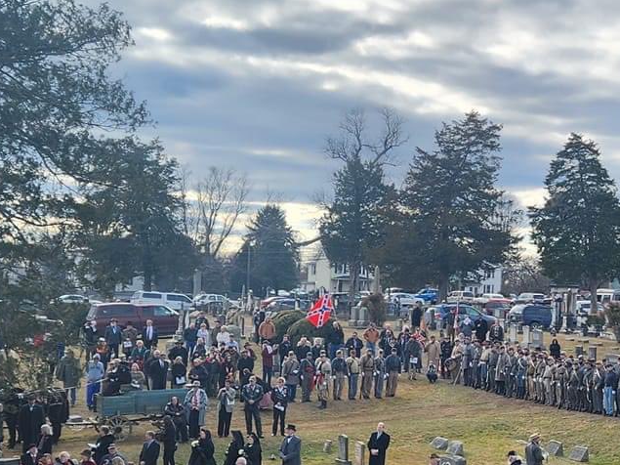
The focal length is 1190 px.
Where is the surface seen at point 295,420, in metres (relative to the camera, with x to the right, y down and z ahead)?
(-0.42, 5.99, 38.03)

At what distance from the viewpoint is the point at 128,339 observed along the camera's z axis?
4988cm

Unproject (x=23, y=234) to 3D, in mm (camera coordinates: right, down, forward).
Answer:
(-6699, 115, 29823)

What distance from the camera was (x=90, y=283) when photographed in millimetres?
30410

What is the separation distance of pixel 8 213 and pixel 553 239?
41921mm

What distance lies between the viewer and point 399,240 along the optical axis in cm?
7045

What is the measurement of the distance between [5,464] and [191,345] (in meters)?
24.3

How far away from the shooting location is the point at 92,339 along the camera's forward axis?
46417 mm

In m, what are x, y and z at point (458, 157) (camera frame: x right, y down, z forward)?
(9.06, -4.51, 72.10)

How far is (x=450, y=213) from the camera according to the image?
70679mm

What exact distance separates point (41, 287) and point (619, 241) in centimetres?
4395

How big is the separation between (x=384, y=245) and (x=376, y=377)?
30.1 meters

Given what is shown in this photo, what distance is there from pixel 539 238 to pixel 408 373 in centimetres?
2391

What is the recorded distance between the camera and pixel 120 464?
2182cm

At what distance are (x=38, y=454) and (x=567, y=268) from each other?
43745 millimetres

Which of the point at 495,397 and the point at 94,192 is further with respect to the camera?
the point at 495,397

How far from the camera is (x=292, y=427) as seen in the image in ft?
87.1

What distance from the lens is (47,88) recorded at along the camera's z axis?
29.6 m

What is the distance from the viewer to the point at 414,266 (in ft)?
232
